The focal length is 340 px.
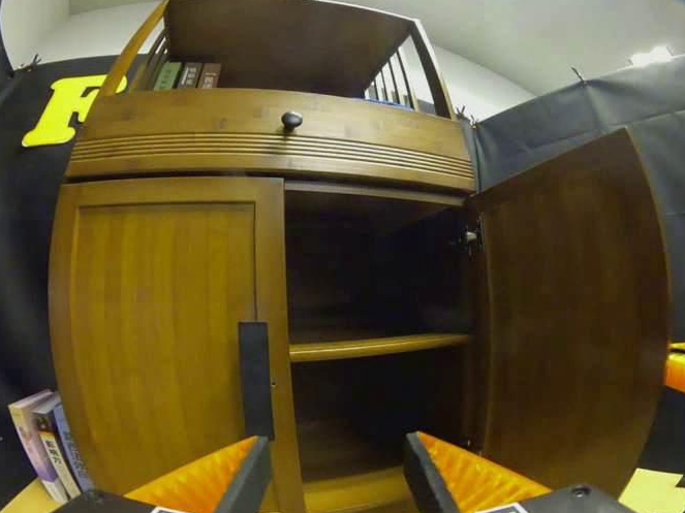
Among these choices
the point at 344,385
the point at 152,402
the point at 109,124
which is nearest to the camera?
the point at 152,402

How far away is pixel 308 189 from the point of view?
0.391 meters

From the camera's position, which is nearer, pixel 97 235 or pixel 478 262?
pixel 97 235

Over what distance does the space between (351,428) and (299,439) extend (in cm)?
12.9

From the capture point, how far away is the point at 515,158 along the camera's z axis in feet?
3.856

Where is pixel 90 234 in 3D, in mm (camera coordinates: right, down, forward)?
(-274, -34, 284)

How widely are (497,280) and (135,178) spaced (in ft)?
1.560

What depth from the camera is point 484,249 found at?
0.425 meters

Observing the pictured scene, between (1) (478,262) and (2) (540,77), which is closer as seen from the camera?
(1) (478,262)

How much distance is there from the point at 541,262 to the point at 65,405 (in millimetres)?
583

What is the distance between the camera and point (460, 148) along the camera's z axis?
464mm

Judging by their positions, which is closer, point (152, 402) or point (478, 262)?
point (152, 402)

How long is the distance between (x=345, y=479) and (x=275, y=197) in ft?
1.715

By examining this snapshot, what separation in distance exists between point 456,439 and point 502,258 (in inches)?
13.66

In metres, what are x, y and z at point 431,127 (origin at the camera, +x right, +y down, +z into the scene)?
(0.136, -0.226, 0.459)

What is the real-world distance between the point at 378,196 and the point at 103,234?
1.109 feet

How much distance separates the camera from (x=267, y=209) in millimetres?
354

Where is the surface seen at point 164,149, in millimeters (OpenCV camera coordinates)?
(-207, -149, 332)

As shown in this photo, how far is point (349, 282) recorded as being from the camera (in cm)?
74.8

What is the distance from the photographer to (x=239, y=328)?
289mm

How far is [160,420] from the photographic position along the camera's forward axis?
0.273 metres

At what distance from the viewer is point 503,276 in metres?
0.397

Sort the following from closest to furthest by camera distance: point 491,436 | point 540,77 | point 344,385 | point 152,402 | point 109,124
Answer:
1. point 152,402
2. point 109,124
3. point 491,436
4. point 344,385
5. point 540,77
